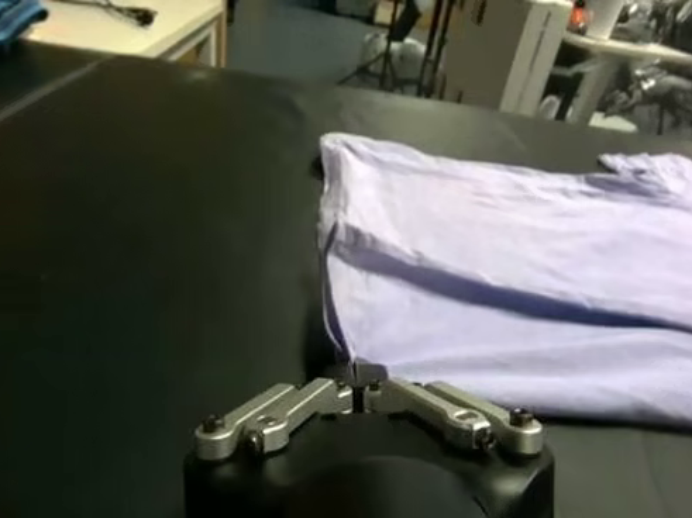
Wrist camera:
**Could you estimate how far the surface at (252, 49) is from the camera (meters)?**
Approx. 3.79 m

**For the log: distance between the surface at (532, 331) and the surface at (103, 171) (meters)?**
Approx. 0.34 m

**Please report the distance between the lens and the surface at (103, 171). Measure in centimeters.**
Approx. 36 cm

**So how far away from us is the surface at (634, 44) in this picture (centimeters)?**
Approx. 138 cm

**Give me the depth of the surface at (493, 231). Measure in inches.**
Approx. 14 in

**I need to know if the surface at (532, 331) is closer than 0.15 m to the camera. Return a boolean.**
False

